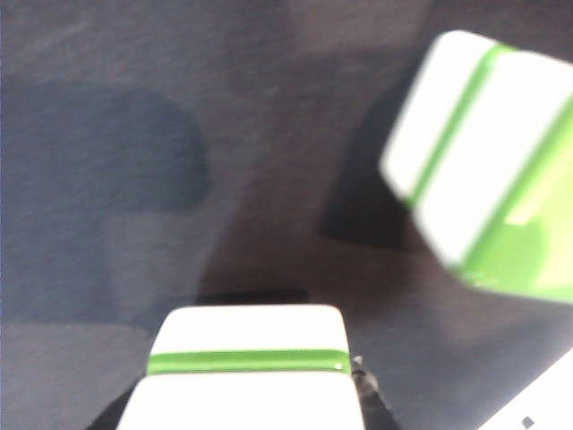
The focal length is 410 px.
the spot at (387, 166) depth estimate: 0.10 m
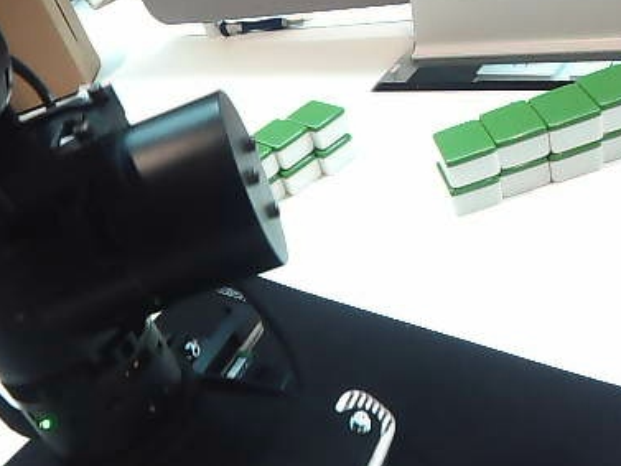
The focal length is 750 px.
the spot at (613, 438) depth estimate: 0.35 m
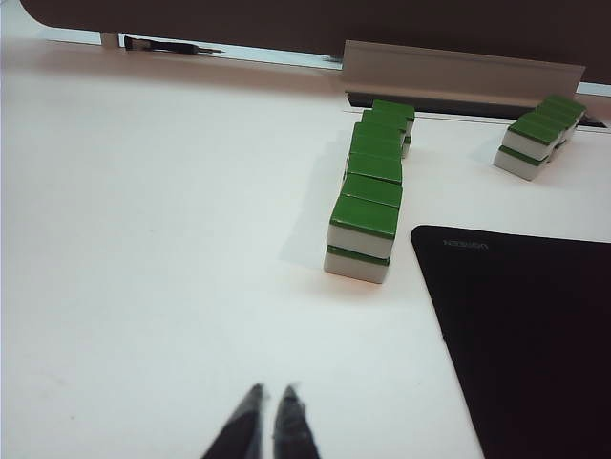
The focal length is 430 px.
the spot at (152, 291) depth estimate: 0.27 m
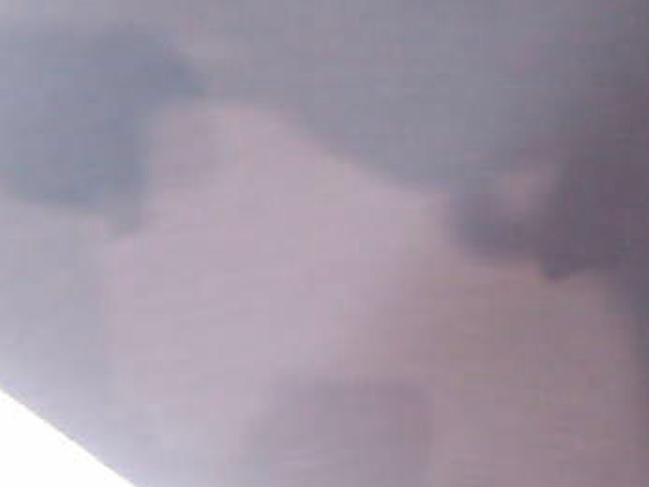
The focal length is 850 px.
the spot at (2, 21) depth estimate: 0.14 m
